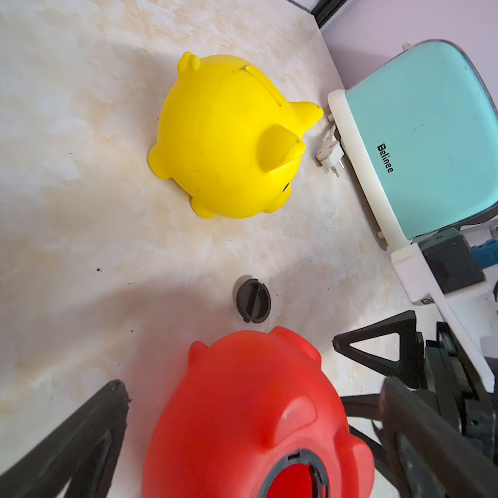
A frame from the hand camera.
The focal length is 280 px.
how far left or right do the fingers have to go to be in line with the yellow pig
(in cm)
left by 1.4 cm
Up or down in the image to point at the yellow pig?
up
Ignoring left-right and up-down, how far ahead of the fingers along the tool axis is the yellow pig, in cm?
12.8 cm
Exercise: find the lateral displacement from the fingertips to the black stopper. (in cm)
right by 0.4 cm
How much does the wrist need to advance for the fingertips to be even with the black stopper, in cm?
14.1 cm
